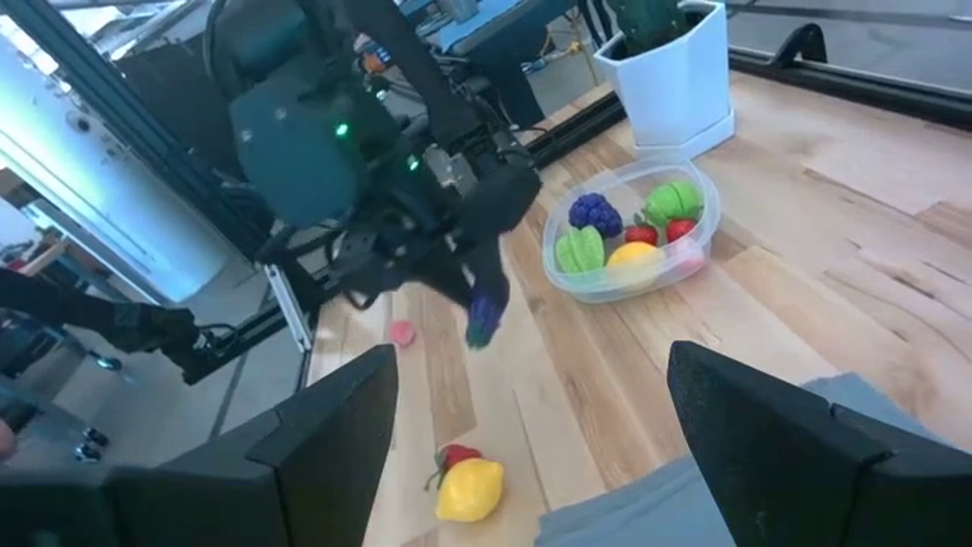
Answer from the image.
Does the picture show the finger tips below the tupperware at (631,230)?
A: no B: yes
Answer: B
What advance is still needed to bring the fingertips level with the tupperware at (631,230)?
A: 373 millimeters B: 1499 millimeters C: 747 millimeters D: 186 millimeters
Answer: A
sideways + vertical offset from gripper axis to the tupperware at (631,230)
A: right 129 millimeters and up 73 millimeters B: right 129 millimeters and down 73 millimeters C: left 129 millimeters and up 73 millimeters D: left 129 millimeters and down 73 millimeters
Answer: B
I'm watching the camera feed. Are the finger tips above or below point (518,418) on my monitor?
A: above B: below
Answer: A
